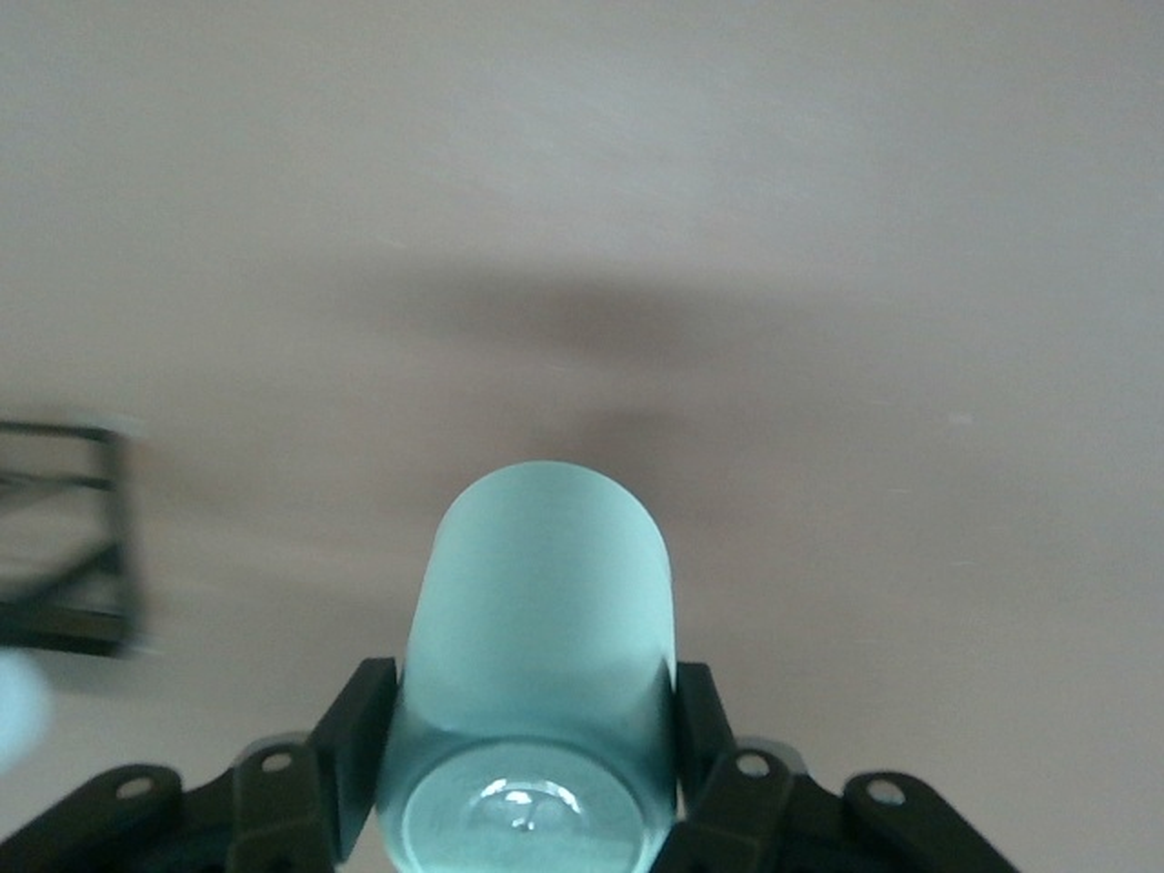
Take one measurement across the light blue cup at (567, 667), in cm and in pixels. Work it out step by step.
Physical size ≈ 5.6 cm
Endpoints: (406, 667), (673, 667)
Size in pixels = 673 − 406 = 267 px
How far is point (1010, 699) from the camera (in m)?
0.389
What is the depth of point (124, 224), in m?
0.323
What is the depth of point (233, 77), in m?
0.302
